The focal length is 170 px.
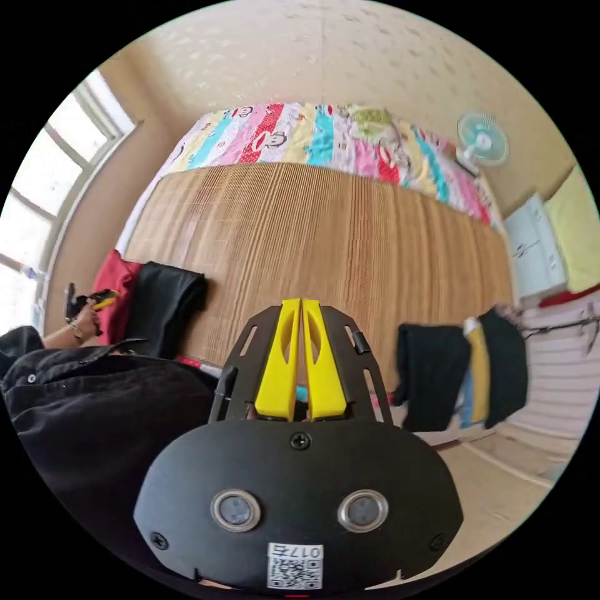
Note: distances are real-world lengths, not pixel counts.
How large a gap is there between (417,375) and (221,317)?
2.143ft

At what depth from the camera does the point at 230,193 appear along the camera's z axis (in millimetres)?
639

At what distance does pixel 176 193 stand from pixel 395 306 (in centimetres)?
114.6

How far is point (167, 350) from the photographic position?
50.0 centimetres

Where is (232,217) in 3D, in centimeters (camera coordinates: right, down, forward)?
(-27.0, -35.7, 61.7)

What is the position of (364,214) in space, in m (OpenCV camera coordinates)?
(0.246, -0.355, 0.597)

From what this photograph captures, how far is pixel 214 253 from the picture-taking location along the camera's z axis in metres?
0.59

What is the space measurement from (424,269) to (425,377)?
38.8 cm

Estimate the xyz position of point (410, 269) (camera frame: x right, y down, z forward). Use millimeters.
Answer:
(400, -137, 556)

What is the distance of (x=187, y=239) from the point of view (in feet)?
2.02

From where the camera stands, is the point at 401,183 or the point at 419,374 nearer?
the point at 419,374

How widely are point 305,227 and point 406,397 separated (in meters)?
0.68

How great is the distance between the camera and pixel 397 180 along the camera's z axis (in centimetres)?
61.8

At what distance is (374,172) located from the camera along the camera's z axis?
63.5cm

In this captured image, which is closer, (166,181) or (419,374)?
(419,374)

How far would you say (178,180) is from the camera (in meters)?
0.69

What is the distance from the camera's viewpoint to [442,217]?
583mm

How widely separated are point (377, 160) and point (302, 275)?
739mm

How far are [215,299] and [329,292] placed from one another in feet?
1.26

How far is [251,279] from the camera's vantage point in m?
0.57
